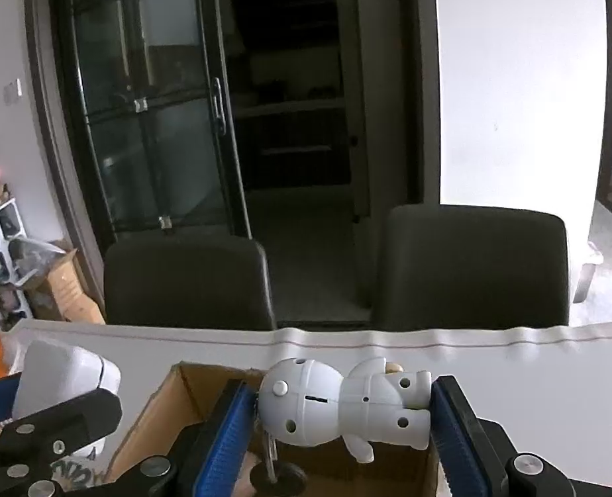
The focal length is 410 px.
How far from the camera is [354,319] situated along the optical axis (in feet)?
5.839

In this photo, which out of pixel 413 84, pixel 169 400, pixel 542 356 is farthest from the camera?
pixel 413 84

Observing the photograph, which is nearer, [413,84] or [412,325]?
[412,325]

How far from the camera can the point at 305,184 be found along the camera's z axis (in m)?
3.351

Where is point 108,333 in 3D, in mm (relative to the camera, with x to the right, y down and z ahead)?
(-368, 150, 683)

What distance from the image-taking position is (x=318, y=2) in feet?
8.618

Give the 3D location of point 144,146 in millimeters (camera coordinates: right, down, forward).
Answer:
(-667, -426, 1560)

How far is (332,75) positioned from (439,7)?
1.941 meters

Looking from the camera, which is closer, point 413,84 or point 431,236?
point 431,236

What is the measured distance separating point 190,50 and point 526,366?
1450 millimetres

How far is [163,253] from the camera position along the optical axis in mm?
723

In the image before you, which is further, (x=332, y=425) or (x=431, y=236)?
(x=431, y=236)

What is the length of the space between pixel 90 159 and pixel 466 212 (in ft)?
5.116

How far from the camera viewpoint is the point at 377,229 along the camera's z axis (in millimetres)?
1676

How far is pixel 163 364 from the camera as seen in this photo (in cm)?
59.2

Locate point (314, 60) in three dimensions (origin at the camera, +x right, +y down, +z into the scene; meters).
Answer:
(0.046, -1.423, 2.857)

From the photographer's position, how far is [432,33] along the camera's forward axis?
43.27 inches

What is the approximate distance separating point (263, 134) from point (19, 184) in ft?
6.641

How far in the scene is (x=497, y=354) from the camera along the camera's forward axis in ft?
1.705

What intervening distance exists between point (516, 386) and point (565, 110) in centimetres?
110.1

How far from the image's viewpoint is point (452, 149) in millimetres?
1255

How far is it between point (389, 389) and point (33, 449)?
111 mm

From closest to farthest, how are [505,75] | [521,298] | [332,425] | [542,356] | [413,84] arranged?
[332,425] < [542,356] < [521,298] < [505,75] < [413,84]
